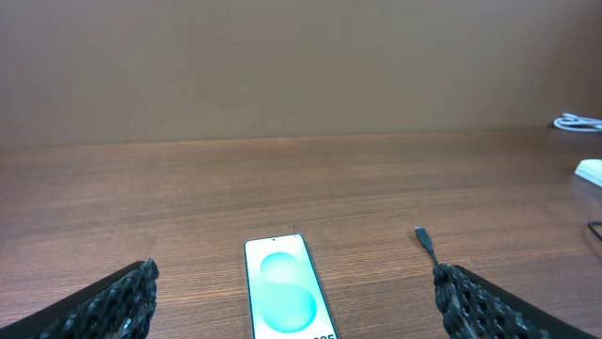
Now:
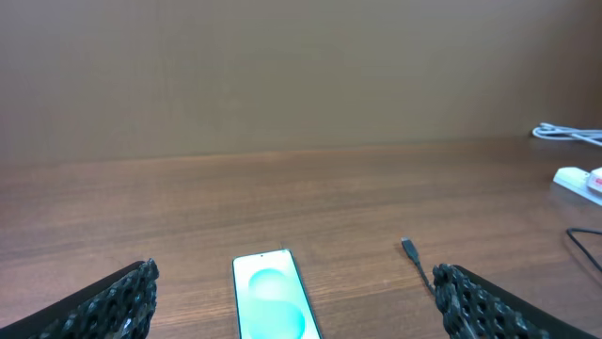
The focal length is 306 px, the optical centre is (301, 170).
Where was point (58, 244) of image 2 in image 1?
[74, 222]
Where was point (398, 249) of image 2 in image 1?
[411, 237]
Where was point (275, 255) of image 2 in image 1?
[286, 239]
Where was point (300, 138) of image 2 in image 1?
[313, 124]
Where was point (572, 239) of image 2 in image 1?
[593, 233]
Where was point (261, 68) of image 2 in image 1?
[275, 51]
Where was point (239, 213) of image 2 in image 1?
[251, 197]
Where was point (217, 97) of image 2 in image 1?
[230, 80]
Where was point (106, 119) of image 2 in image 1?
[120, 100]
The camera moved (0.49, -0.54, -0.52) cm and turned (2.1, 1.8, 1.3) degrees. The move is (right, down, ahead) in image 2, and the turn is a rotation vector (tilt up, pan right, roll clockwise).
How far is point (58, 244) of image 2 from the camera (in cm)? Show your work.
Match in image 1: (74, 222)
Lens distortion: small
Corrected for the turn = (74, 222) rotated by (-2.1, -1.8, -1.3) degrees = (58, 240)
Shift in y = 240 - 244 = -4 px, too small to triangulate
Depth by eye ≈ 36.8 cm
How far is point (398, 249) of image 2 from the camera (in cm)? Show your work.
Match in image 1: (411, 237)
Lens distortion: small
Corrected for the turn = (411, 237) rotated by (-2.1, -1.8, -1.3) degrees = (403, 246)
Shift in x = 403 - 398 = 5 px, too small to triangulate
Depth by eye ≈ 38.3 cm
